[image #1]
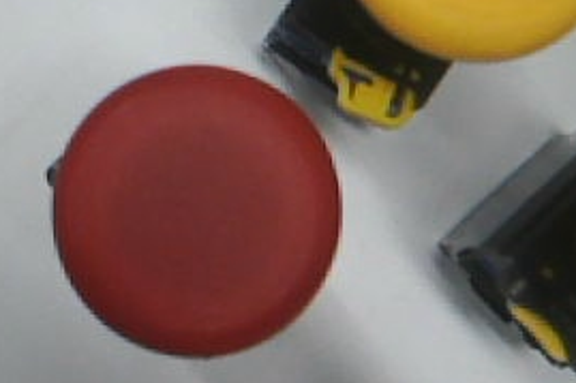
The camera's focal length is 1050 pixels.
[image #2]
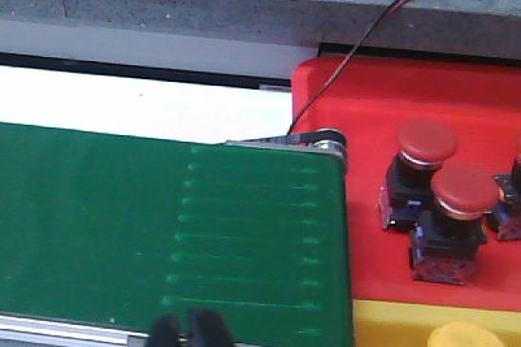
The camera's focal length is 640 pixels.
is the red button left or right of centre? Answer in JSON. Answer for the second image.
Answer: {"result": "right"}
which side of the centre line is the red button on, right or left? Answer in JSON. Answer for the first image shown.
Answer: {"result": "left"}
